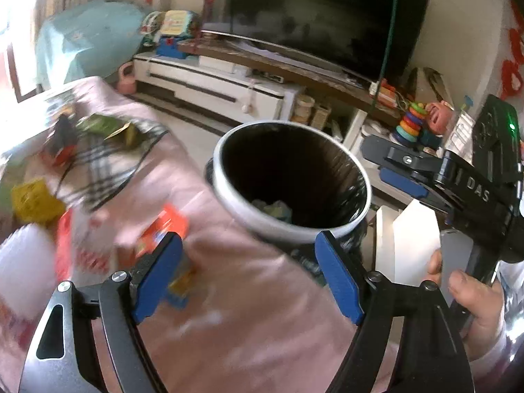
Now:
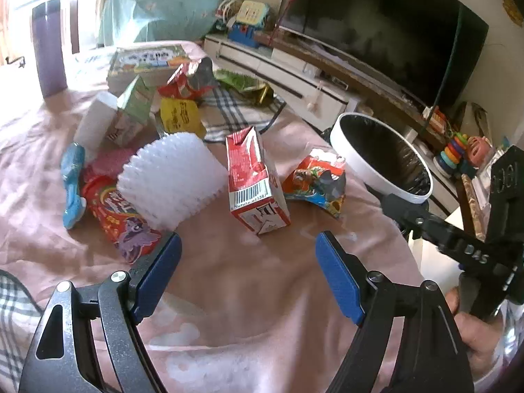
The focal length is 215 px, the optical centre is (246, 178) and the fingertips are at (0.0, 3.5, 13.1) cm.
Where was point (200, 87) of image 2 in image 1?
[63, 149]
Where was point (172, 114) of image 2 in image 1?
[22, 203]
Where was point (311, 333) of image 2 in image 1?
out of view
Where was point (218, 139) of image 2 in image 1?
[77, 209]
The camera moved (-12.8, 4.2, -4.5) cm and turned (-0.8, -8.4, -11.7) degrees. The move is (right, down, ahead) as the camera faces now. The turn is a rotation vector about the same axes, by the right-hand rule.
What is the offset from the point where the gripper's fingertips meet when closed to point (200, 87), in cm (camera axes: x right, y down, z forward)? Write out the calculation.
Match in image 1: (63, 149)
Lens distortion: too large to triangulate
Depth ≈ 26.5 cm
Right of the camera ≈ -6.1 cm
Down from the camera ≈ -12.2 cm
From the fingertips = (right, down, depth) - fingertips = (-6.1, -12.2, 26.5) - (0.0, 3.5, 13.1) = (-6.1, -15.7, 13.4) cm
Is that point where the fingertips would close? no
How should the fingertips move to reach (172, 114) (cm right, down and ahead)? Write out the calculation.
Match in image 1: (22, 203)
Lens distortion: too large to triangulate
Depth ≈ 19.7 cm
Right of the camera ≈ -7.3 cm
Down from the camera ≈ -6.2 cm
From the fingertips = (right, down, depth) - fingertips = (-7.3, -6.2, 19.7) - (0.0, 3.5, 13.1) = (-7.3, -9.7, 6.6) cm
Is that point where the fingertips would close? no
